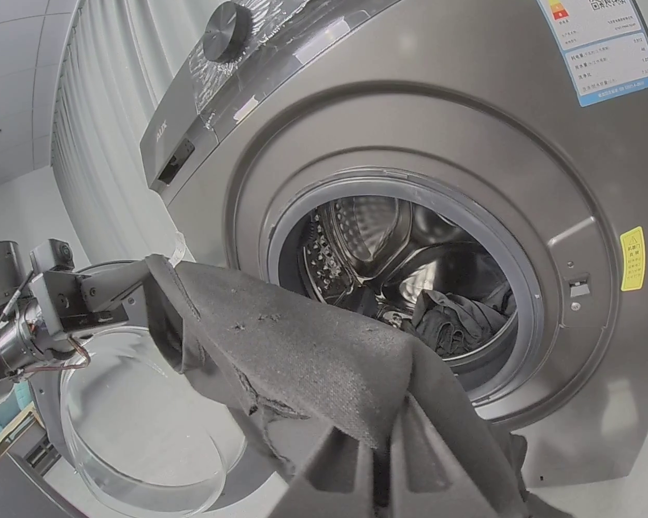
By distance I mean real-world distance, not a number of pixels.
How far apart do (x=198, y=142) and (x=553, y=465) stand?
684mm

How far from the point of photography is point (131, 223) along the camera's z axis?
1.759 m

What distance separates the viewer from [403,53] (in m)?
0.151

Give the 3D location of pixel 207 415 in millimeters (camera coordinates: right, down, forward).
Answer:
(-187, 240, 378)

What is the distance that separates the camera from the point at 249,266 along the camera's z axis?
384mm

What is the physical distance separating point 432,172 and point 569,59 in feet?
0.423

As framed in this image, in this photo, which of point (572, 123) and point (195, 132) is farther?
point (195, 132)

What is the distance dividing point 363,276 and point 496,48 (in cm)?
56.9

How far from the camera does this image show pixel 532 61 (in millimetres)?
111

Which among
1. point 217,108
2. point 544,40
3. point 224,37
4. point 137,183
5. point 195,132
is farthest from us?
point 137,183

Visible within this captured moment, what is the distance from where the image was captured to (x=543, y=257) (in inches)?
6.74

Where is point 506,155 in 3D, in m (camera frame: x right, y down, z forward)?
(0.126, -0.073, 0.153)

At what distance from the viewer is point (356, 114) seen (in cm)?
20.1

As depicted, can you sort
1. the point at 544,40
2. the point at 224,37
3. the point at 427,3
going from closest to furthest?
the point at 544,40, the point at 427,3, the point at 224,37

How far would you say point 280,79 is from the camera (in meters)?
0.209

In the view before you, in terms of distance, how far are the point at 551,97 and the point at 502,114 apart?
35 millimetres

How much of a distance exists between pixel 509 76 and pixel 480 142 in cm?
5.0

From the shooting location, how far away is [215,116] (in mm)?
267

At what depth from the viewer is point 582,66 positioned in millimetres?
93

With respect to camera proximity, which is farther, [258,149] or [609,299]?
[258,149]

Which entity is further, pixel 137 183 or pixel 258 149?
pixel 137 183

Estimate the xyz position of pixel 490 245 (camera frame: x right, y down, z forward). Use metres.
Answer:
(0.132, -0.010, 0.189)

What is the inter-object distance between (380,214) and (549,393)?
44.1cm
